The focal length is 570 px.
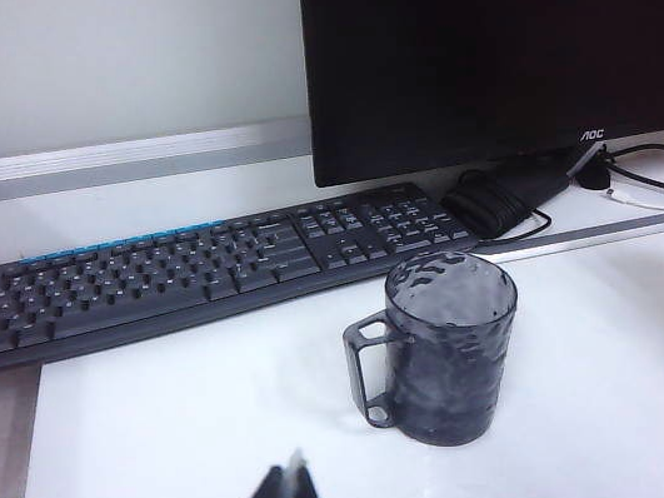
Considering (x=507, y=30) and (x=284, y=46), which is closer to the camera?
(x=507, y=30)

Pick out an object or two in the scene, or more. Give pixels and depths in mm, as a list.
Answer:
- black keyboard [188,270]: 489 mm
- cup [449,350]: 312 mm

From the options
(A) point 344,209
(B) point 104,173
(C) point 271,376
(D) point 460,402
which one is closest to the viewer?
(D) point 460,402

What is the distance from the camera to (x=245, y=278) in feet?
1.549

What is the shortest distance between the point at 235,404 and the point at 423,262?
0.525 feet

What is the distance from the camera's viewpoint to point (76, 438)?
368 mm

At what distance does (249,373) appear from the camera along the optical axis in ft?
1.353

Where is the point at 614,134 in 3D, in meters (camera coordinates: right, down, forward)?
(0.279, -0.113, 0.558)

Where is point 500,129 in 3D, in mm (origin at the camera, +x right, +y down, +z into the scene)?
(154, -109, 517)

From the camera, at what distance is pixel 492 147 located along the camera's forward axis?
20.67 inches

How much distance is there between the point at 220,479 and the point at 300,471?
0.047 m

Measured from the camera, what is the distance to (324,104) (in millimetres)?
455

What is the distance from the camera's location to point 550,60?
0.493 m

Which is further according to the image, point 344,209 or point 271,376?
point 344,209

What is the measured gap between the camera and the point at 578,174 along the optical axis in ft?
2.089

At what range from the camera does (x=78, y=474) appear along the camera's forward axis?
34.5cm

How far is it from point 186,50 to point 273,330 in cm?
25.7

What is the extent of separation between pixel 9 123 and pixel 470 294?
40.8 centimetres
